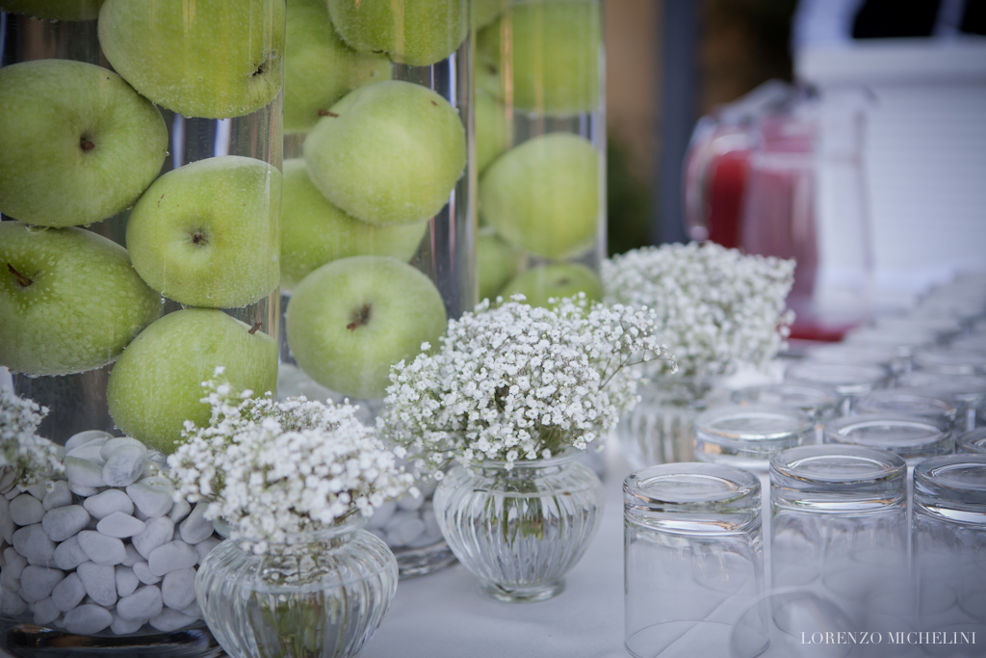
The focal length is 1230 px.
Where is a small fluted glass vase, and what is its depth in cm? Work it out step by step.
Location: (520, 522)
Opposite edges: (445, 538), (601, 506)
Size in the image = √((601 - 445)² + (538 - 506)²) = 159 px
Actual size ≈ 8.2 cm
Distance = focal length · actual size / size in the image = 1230 · 8.2 / 159 = 63.4 cm
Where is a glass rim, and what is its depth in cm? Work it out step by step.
Location: (696, 477)
Opposite edges: (623, 485), (759, 486)
Size in the image = √((759 - 623)² + (486 - 485)²) = 136 px
Actual size ≈ 6.5 cm
Distance = focal length · actual size / size in the image = 1230 · 6.5 / 136 = 58.8 cm
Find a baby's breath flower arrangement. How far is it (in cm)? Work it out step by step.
Location: (520, 381)
Opposite edges: (380, 425), (656, 339)
Size in the image = √((656 - 380)² + (425 - 339)²) = 289 px
Actual size ≈ 14.4 cm
Distance = focal length · actual size / size in the image = 1230 · 14.4 / 289 = 61.3 cm
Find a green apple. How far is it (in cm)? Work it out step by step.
Location: (183, 370)
Opposite edges: (111, 411), (262, 332)
Size in the image = √((262 - 111)² + (411 - 332)²) = 170 px
Actual size ≈ 8.1 cm
Distance = focal length · actual size / size in the image = 1230 · 8.1 / 170 = 58.6 cm
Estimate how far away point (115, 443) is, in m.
0.576
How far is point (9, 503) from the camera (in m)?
0.581
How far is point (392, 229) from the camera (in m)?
0.662
